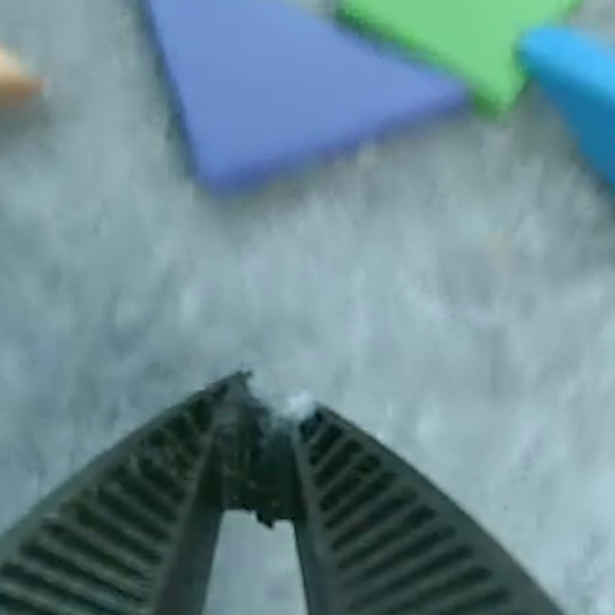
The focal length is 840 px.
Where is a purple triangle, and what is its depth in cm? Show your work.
Pixel: (280, 89)
Edges: (229, 189), (307, 14)
Apparent size = √((307 − 229)² + (189 − 14)²) = 192 px
True size ≈ 3.3 cm
Depth = focal length × true size / apparent size = 840 × 3.3 / 192 = 14.4 cm
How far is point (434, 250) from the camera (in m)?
0.148
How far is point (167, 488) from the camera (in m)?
0.103
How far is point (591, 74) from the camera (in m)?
0.135
